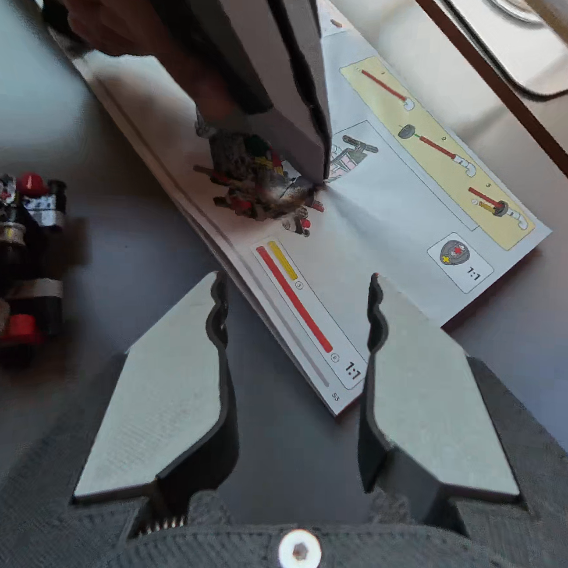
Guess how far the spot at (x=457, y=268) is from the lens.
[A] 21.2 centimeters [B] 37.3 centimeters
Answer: [A] 21.2 centimeters
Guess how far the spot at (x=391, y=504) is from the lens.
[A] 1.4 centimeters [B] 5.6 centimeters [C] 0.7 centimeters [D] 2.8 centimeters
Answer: [B] 5.6 centimeters
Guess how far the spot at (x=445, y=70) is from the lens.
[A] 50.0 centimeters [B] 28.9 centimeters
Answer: [B] 28.9 centimeters
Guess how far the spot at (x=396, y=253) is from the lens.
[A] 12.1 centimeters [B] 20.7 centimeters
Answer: [B] 20.7 centimeters
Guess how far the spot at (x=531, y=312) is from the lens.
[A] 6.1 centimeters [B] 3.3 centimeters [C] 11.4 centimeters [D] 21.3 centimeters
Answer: [D] 21.3 centimeters
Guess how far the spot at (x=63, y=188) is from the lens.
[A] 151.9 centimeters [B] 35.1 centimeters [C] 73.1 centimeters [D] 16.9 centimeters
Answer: [D] 16.9 centimeters
